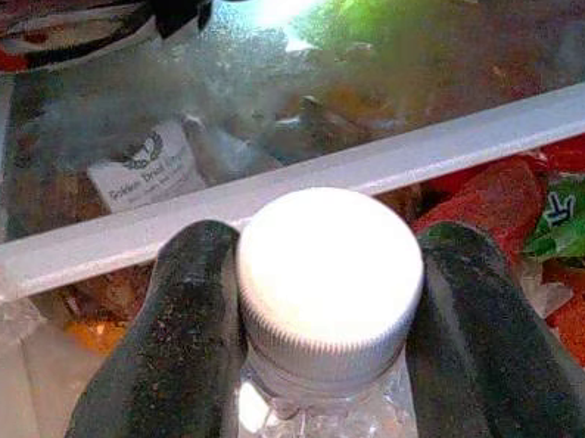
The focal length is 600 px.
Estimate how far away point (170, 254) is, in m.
0.087
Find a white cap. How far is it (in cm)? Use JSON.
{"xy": [329, 263], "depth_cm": 8.8}
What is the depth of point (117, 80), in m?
0.469
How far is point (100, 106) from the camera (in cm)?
44.8
